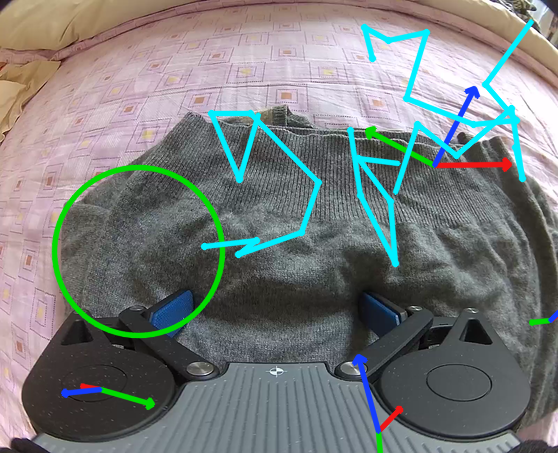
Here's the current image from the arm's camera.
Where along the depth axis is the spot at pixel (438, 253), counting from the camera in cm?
About 13.5 cm.
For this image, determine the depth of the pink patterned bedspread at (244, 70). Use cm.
About 22.6 cm.
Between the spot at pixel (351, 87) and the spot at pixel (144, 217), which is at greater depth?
The spot at pixel (351, 87).
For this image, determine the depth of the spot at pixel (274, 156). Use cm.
About 17.3 cm.
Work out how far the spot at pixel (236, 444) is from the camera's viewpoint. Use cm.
About 3.9 cm.
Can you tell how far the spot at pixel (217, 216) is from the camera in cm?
About 15.4 cm.
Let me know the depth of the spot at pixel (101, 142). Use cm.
About 20.0 cm.
